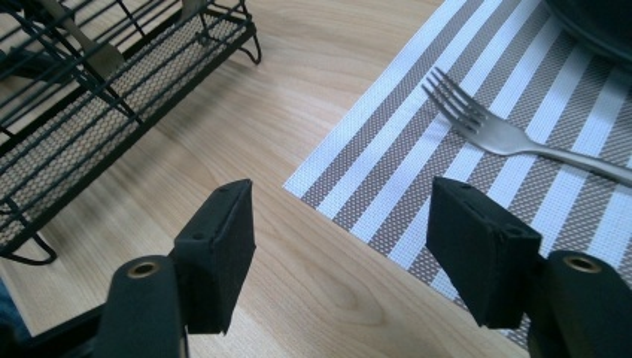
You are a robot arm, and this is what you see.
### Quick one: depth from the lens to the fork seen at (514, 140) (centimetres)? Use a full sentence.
Along the camera's viewing axis, the fork seen at (514, 140) is 17.2 cm out.

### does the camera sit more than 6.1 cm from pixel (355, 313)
Yes.

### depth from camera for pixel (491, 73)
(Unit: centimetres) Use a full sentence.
In camera coordinates, pixel (491, 73) has a depth of 19.9 cm.

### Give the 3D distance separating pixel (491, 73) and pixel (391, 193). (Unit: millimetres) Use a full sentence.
The straight-line distance between pixel (491, 73) and pixel (391, 193) is 104 mm.

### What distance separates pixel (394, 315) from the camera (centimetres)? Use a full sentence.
Pixel (394, 315) has a depth from the camera of 14.2 cm.

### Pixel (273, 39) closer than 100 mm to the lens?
No.

